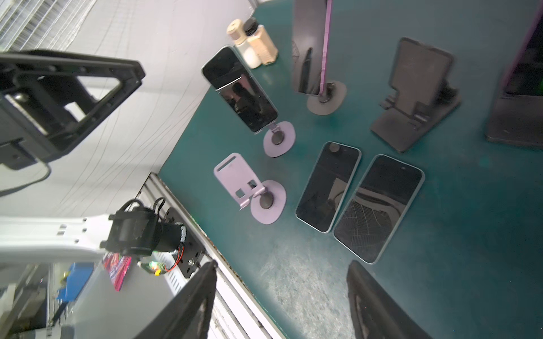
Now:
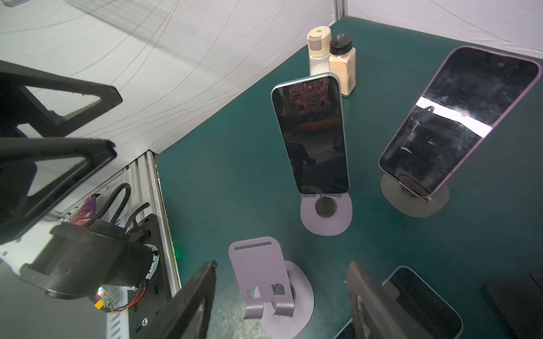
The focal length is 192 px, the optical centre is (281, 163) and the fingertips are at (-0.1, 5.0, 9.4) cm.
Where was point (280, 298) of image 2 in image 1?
[256, 189]
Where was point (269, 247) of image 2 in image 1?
[236, 159]
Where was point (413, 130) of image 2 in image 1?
[300, 58]
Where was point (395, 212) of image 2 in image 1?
[320, 117]
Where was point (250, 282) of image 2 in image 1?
[235, 187]
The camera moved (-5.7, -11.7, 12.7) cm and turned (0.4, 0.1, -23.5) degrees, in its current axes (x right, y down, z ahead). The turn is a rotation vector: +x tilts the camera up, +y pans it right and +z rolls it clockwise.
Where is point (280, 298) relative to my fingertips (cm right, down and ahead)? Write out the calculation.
In image 1: (256, 189)
Lens distortion: small
Without the rotation = (256, 189) rotated by (-0.4, -0.1, 23.5) degrees = (247, 178)
Parallax in y = 178 - 298 = -120 px
Pixels from centre = 178 - 163 = 15 px
Depth = (focal length * move down - pixels from centre * move ahead) / parallax = (192 * (-11.7) - 15 * 12.7) / (-120) = (-2246.4 - 190.5) / (-120) = -2436.9 / (-120) = 20.3 cm
Right of the camera ≈ -0.1 cm
Down from the camera ≈ 13.5 cm
From the fingertips = (right, down, depth) - fingertips = (-0.1, 13.5, 20.3) - (-0.1, 5.0, 9.4) = (0.0, 8.5, 10.9) cm
Between the fingers? no
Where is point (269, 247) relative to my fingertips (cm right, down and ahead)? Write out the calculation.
In image 1: (236, 159)
Lens distortion: small
Without the rotation = (236, 159) rotated by (-0.4, -0.1, 23.5) degrees = (241, 143)
Parallax in y = 143 - 247 = -104 px
Pixels from centre = 143 - 163 = -20 px
Depth = (focal length * move down - pixels from centre * move ahead) / parallax = (192 * (-11.7) - (-20) * 12.7) / (-104) = (-2246.4 - (-254)) / (-104) = -1992.4 / (-104) = 19.2 cm
Right of the camera ≈ -1.2 cm
Down from the camera ≈ 7.9 cm
From the fingertips = (right, down, depth) - fingertips = (-1.2, 7.9, 19.2) - (-0.1, 5.0, 9.4) = (-1.1, 2.9, 9.8) cm
Between the fingers? no
